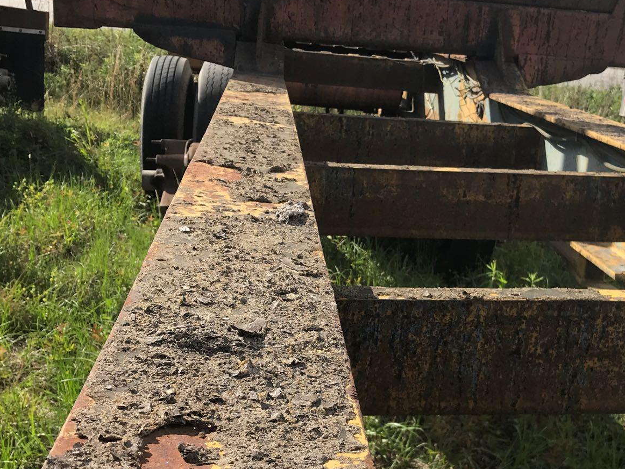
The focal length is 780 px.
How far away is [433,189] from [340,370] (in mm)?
1715

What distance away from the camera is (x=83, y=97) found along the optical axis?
9324 mm

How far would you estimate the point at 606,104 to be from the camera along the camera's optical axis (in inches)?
442

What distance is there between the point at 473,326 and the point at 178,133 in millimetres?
3951

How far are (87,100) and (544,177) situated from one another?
24.6 feet

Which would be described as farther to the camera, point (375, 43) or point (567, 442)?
point (375, 43)

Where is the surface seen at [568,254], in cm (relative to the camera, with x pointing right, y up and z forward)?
(122, -9, 360)

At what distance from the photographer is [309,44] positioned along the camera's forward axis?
5772 millimetres

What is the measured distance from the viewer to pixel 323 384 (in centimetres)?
102

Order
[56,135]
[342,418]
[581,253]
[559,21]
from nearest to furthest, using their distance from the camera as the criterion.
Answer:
[342,418] < [581,253] < [559,21] < [56,135]

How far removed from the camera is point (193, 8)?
4.71 metres

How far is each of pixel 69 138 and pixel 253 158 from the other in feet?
16.2

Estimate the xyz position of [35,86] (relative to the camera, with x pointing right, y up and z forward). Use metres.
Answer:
(-2.67, 1.42, 8.05)

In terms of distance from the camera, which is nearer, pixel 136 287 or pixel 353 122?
pixel 136 287

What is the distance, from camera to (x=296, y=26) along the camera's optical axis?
476 cm

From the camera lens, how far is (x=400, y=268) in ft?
15.3

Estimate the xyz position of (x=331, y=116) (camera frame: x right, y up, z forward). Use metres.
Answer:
(0.09, 0.53, 3.60)

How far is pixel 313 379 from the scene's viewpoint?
1.03 m

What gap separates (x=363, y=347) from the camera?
1500 mm

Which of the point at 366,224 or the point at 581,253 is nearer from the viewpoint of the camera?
the point at 366,224

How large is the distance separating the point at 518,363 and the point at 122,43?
38.7 feet

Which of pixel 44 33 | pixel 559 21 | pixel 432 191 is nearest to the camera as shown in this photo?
pixel 432 191

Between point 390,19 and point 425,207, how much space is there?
244cm
